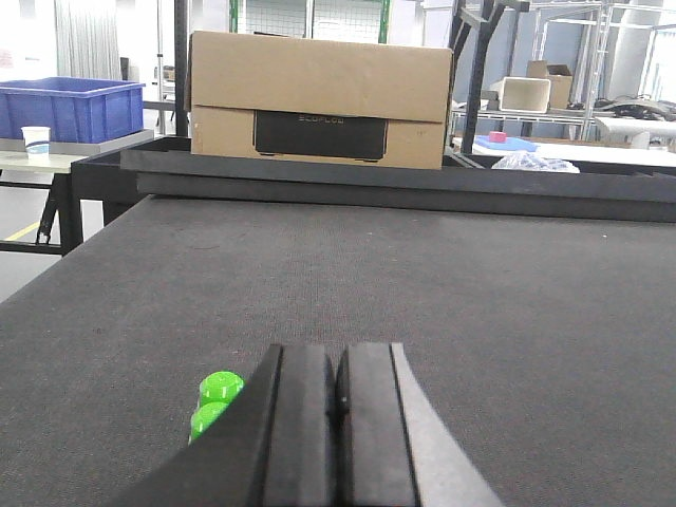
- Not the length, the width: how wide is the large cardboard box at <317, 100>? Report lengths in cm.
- approximately 20.6 centimetres
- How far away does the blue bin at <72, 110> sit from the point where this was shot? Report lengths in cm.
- approximately 139.7 centimetres
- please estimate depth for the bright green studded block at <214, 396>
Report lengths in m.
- approximately 0.318 metres
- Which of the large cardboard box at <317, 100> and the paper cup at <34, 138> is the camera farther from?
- the paper cup
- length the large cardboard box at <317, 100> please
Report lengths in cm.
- approximately 45.3 centimetres
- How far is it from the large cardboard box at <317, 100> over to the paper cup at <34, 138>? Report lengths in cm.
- approximately 83.8 centimetres
